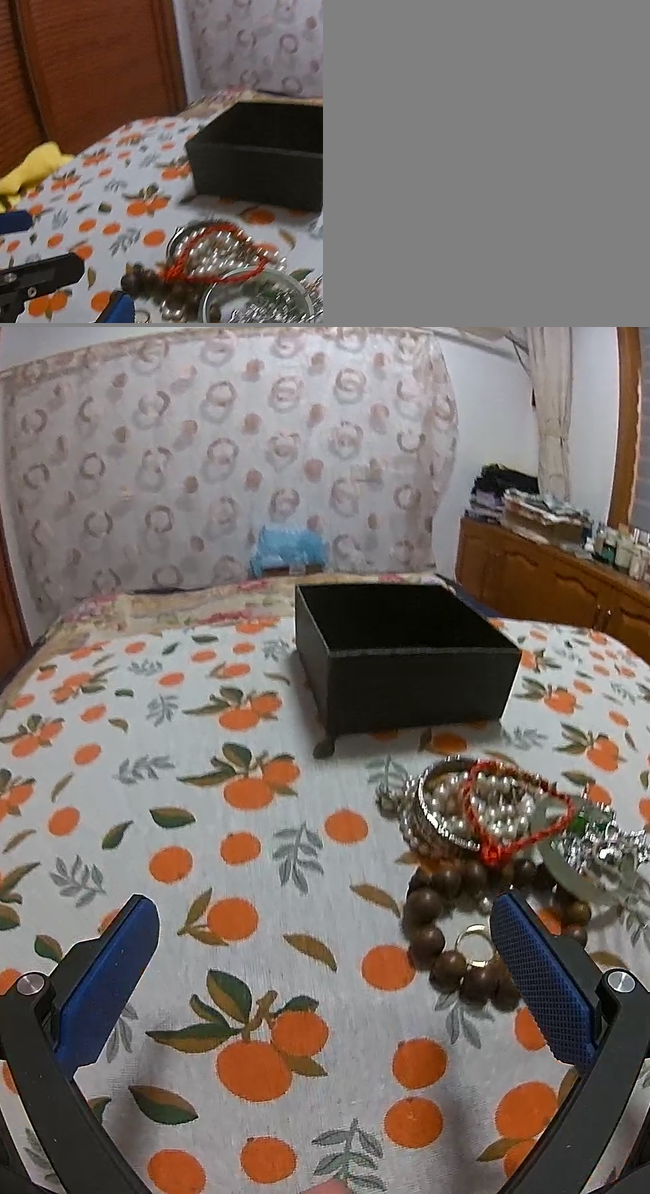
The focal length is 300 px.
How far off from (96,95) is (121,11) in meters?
0.389

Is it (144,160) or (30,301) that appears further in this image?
(144,160)

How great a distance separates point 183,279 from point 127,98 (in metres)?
1.163

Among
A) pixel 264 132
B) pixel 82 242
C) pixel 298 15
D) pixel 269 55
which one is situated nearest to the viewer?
pixel 82 242

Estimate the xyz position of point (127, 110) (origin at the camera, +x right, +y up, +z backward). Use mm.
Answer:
(-152, 221, -1285)

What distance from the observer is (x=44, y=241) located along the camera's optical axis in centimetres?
30.6

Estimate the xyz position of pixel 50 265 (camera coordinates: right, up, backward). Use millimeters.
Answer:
(-64, -53, -150)

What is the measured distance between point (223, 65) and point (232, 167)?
220.7 centimetres

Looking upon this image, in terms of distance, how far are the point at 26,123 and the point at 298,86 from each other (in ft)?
6.000

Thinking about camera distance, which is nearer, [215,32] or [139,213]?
[139,213]

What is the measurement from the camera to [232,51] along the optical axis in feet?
7.182

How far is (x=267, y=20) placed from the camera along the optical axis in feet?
6.315

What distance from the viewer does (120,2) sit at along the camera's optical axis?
45.51 inches

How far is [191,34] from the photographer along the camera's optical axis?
2.320m

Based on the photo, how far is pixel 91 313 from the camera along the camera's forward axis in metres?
0.202

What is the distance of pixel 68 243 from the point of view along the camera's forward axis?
0.291m

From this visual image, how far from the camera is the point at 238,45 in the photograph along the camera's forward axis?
213.9cm

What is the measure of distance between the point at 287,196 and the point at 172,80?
1356mm

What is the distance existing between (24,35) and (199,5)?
5.586 feet

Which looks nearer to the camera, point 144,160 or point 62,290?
point 62,290

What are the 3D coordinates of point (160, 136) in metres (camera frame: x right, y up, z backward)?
(-0.002, 0.039, -0.475)

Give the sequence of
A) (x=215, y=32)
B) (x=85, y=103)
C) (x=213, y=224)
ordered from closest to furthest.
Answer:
1. (x=213, y=224)
2. (x=85, y=103)
3. (x=215, y=32)

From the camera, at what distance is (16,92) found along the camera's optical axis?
0.901 m
